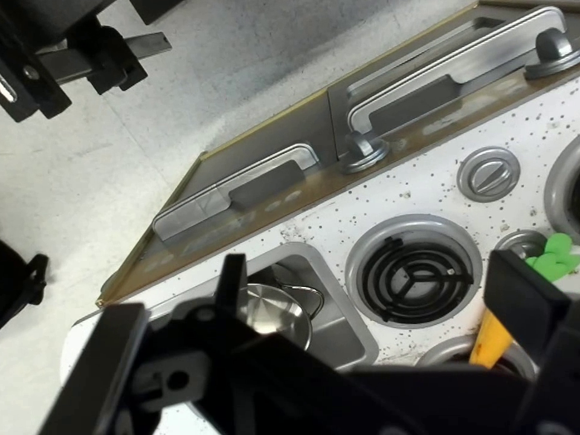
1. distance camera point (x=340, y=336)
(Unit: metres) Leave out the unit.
0.516
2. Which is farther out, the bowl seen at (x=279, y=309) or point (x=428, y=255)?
bowl seen at (x=279, y=309)
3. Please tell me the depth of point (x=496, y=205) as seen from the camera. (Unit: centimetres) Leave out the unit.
41.4
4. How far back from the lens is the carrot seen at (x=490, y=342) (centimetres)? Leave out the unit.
44.5
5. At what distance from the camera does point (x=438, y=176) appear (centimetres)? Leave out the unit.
40.6
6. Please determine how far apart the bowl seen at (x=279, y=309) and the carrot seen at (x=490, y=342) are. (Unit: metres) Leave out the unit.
0.228
